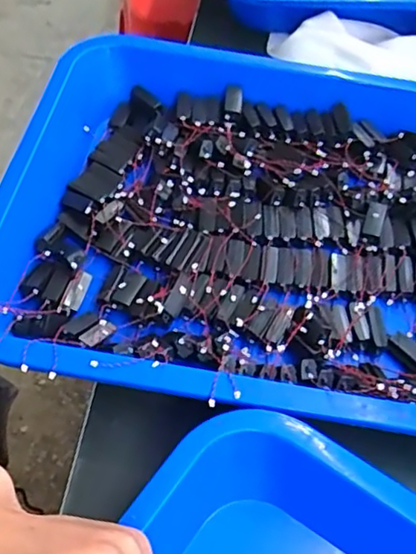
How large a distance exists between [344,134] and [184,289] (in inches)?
6.73

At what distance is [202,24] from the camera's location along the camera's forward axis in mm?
539

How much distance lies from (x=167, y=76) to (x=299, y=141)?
10.6 cm

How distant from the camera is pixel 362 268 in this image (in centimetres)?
36.1

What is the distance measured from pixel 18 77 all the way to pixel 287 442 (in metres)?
1.547

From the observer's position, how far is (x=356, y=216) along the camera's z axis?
1.262ft

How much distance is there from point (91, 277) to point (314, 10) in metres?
0.296

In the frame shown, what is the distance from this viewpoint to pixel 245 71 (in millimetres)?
426

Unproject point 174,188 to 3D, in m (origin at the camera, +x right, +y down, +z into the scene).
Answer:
(-0.021, -0.054, 0.379)

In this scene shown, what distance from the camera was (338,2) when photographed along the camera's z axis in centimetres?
49.0

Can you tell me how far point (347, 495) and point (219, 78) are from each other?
300 mm

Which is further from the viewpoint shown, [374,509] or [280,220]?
[280,220]

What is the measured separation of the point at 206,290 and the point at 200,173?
0.091 m

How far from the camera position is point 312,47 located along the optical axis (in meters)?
0.500

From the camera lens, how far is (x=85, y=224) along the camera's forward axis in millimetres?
373

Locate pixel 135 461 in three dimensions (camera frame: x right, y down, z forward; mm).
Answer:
(-38, 98, 302)

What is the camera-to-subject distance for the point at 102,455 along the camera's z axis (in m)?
0.302

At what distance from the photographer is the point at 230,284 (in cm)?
35.0

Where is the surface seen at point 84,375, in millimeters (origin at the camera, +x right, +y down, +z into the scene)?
(-59, 49, 280)
